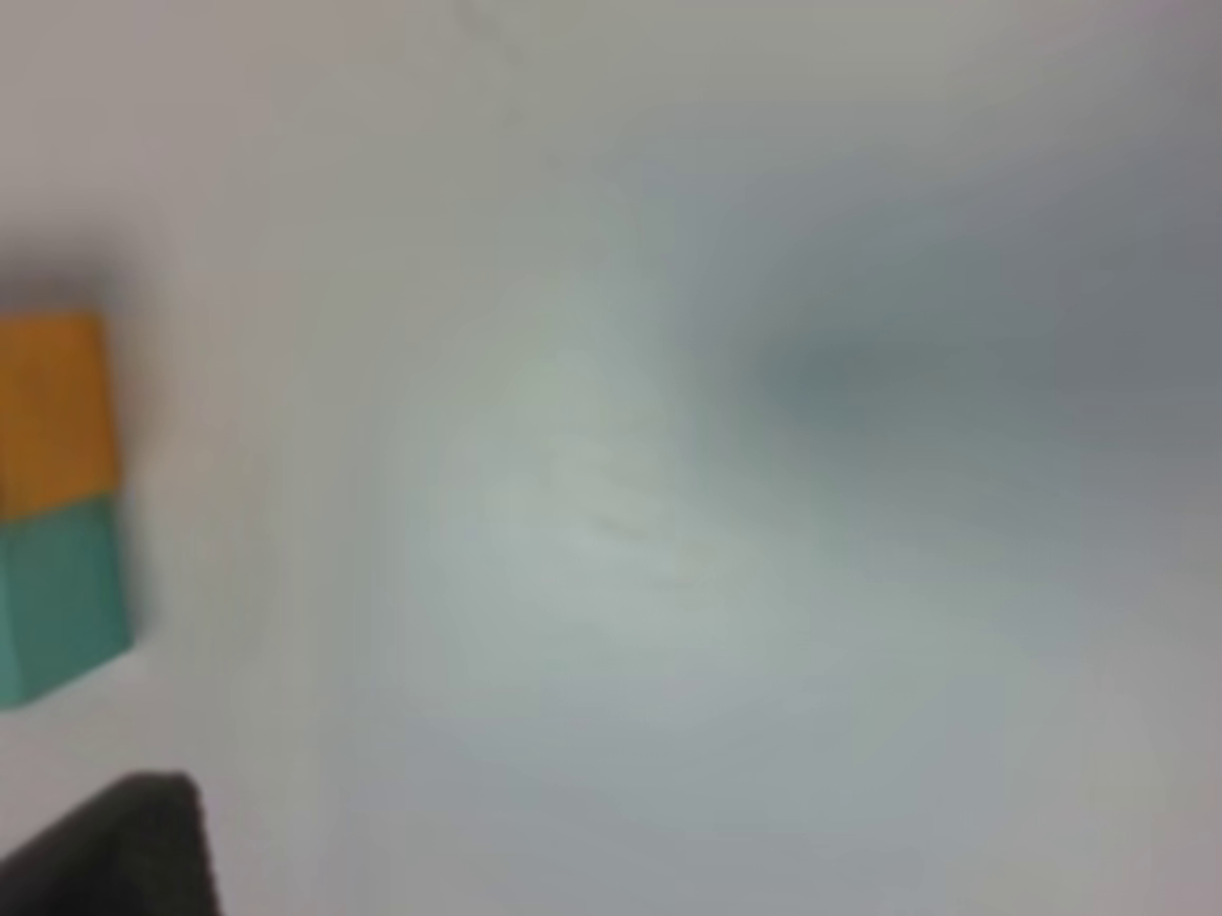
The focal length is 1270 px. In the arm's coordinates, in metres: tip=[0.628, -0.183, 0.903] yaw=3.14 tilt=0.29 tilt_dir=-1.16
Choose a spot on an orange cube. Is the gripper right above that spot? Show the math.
Orange cube: pixel (58, 437)
Going straight down, the gripper lands at: (773, 575)
Error right in the picture ≈ -0.145 m
Error up in the picture ≈ 0.028 m
Picture right, in the arm's axes = (cos(yaw), sin(yaw)) = (cos(3.14), sin(3.14)) = (-1.000, 0.002)
Picture up, in the arm's axes = (-sin(yaw), cos(yaw)) = (-0.002, -1.000)
Move = error right × picture right + error up × picture up = -0.145 × (-1.000, 0.002) + 0.028 × (-0.002, -1.000) = (0.145, -0.028) m
New position = tip + move = (0.628, -0.183) + (0.145, -0.028) = (0.773, -0.211) m
Length of the move = √(0.145² + (-0.028)²) = 0.148 m
Lined up (within 0.02 m)? 0.148 ≥ 0.02, so no
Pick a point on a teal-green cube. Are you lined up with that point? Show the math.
Teal-green cube: pixel (77, 532)
Going straight down, the gripper lands at: (773, 575)
Error right in the picture ≈ -0.145 m
Error up in the picture ≈ 0.008 m
Picture right, in the arm's axes = (cos(yaw), sin(yaw)) = (cos(3.14), sin(3.14)) = (-1.000, 0.002)
Picture up, in the arm's axes = (-sin(yaw), cos(yaw)) = (-0.002, -1.000)
Move = error right × picture right + error up × picture up = -0.145 × (-1.000, 0.002) + 0.008 × (-0.002, -1.000) = (0.145, -0.008) m
New position = tip + move = (0.628, -0.183) + (0.145, -0.008) = (0.773, -0.191) m
Length of the move = √(0.145² + (-0.008)²) = 0.145 m
Lined up (within 0.02 m)? 0.145 ≥ 0.02, so no
